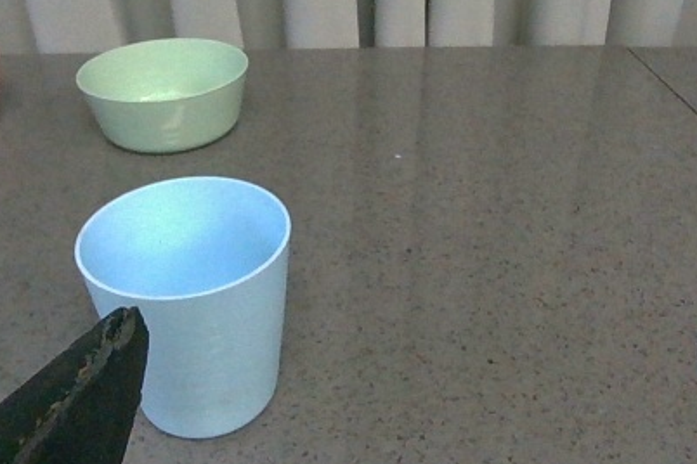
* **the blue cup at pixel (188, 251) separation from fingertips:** 20.5 cm.
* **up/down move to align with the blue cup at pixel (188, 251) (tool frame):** 10.7 cm down.
